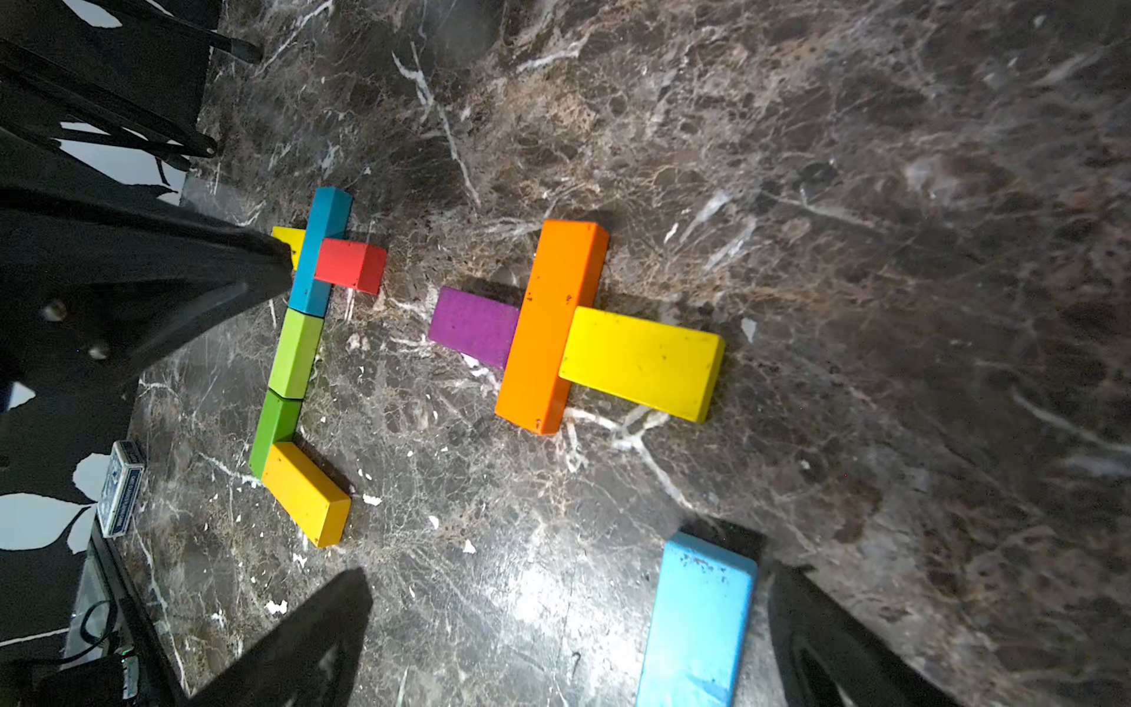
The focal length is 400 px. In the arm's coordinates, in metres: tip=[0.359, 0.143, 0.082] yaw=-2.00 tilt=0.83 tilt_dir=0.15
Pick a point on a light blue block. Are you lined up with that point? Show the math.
Light blue block: at (697, 617)
Spot straight below the gripper: (656, 537)
Error right in the image ≈ 0.017 m
Error up in the image ≈ -0.018 m
Image right, in the arm's axes = (cos(yaw), sin(yaw)) = (cos(-2.00), sin(-2.00)) = (-0.416, -0.909)
Image up, in the arm's axes = (-sin(yaw), cos(yaw)) = (0.909, -0.416)
Move = error right × image right + error up × image up = 0.017 × (-0.416, -0.909) + (-0.018) × (0.909, -0.416) = (-0.023, -0.008) m
New position = tip + move = (0.359, 0.143) + (-0.023, -0.008) = (0.336, 0.135) m
Length of the move = √((-0.023)² + (-0.008)²) = 0.024 m
Lined up (within 0.02 m)? 0.024 ≥ 0.02, so no
